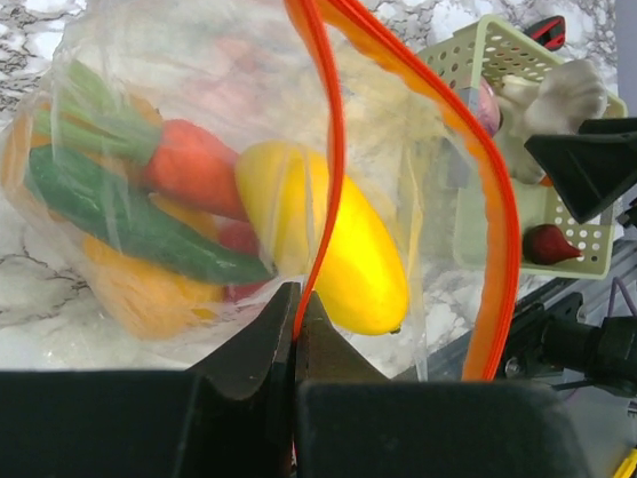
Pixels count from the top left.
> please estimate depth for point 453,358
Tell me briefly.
Depth: 19.8 inches.
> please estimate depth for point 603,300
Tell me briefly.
Depth: 27.7 inches.
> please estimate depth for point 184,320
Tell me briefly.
Depth: 9.4 inches.
